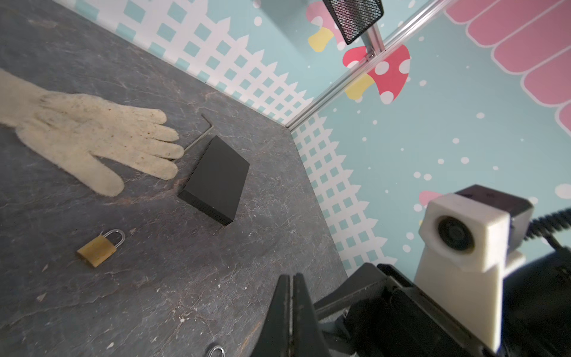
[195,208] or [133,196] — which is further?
[195,208]

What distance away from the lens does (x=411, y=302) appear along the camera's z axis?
0.139 m

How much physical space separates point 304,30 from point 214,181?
1.585 feet

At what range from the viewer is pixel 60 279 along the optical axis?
19.8cm

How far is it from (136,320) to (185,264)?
0.249 ft

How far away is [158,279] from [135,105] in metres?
0.277

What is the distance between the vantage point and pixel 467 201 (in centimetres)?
11.5

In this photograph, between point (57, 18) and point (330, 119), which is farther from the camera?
point (330, 119)

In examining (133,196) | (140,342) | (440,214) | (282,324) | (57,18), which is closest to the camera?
(282,324)

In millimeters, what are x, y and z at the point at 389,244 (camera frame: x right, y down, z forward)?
(318, 215, 635)

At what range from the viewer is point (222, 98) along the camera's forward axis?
0.576m

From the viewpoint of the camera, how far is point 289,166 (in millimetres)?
702

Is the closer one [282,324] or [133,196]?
[282,324]

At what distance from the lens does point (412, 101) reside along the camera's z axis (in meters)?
0.647

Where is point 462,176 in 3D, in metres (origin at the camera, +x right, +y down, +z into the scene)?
(0.477, 0.011, 0.550)

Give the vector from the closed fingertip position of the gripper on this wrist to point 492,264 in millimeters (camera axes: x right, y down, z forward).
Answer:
(106, -6, 9)

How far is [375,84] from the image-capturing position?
0.723m

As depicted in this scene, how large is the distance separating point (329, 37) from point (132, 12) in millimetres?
502

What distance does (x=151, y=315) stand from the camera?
23.7 centimetres

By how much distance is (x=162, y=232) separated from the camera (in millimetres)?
288

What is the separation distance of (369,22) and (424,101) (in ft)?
1.113

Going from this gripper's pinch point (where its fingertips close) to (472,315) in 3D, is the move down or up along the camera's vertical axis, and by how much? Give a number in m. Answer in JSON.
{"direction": "down", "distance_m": 0.030}

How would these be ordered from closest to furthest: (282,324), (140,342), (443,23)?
1. (282,324)
2. (140,342)
3. (443,23)

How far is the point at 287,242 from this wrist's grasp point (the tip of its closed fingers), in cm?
42.0

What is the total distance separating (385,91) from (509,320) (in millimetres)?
683

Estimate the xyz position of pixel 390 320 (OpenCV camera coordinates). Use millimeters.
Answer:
(76, 104, 150)

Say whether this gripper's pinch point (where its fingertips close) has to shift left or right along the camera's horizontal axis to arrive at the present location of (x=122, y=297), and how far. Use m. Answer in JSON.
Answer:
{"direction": "left", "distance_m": 0.188}
